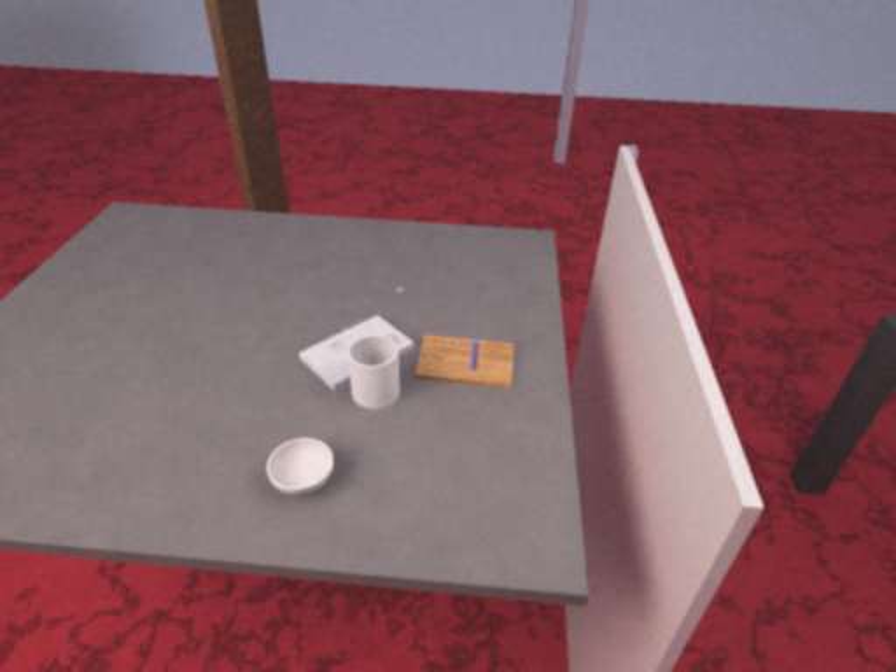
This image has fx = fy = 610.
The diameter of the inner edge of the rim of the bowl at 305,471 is 8.9cm.
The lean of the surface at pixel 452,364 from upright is 90°.
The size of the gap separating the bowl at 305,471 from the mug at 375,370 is 12.2cm.
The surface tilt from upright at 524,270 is 90°.
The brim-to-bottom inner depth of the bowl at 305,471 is 3.1cm.
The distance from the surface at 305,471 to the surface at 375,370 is 18.8cm.
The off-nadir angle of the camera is 51°.
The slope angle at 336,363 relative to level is 0°.
